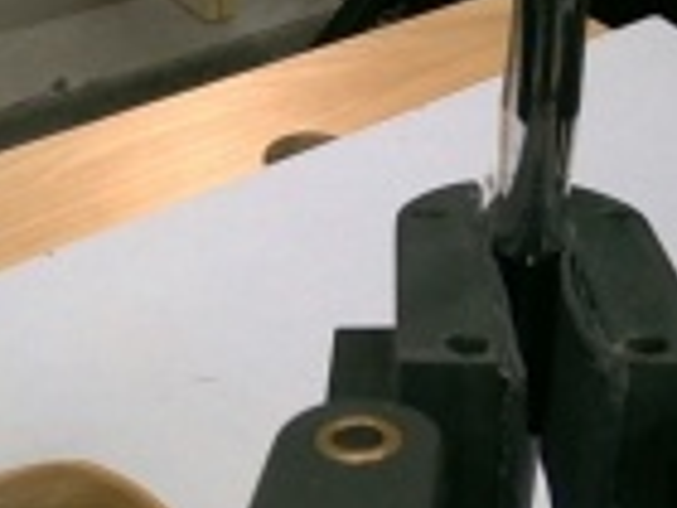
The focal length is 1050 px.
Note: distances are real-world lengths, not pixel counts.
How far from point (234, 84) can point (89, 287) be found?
0.628 ft

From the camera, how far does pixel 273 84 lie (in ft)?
1.854

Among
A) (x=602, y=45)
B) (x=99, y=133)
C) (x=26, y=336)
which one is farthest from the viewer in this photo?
(x=602, y=45)

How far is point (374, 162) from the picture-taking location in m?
0.485

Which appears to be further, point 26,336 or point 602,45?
point 602,45

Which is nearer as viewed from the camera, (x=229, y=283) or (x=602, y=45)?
(x=229, y=283)

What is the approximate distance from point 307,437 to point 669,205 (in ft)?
1.444

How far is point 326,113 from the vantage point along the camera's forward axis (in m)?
0.548

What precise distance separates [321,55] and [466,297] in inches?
20.32

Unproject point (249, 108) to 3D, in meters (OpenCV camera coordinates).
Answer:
(-0.045, -0.075, 0.544)

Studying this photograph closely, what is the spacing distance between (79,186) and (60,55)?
1.268 metres

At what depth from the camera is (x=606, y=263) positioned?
0.305 feet

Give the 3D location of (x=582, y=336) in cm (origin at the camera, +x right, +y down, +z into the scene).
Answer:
(2.0, 0.7, 8.6)

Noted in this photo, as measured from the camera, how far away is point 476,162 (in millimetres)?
492

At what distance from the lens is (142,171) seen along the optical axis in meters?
0.496

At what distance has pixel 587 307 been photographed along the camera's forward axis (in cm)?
8.9

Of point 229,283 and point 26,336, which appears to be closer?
point 26,336

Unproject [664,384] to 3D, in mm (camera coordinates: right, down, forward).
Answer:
(25, 10, 78)

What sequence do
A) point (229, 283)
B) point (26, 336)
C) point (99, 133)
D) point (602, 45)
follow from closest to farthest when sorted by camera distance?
point (26, 336) → point (229, 283) → point (99, 133) → point (602, 45)

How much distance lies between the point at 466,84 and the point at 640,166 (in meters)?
0.122

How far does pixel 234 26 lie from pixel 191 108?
1296 millimetres

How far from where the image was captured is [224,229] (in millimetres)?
440

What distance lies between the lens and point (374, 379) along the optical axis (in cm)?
9.0
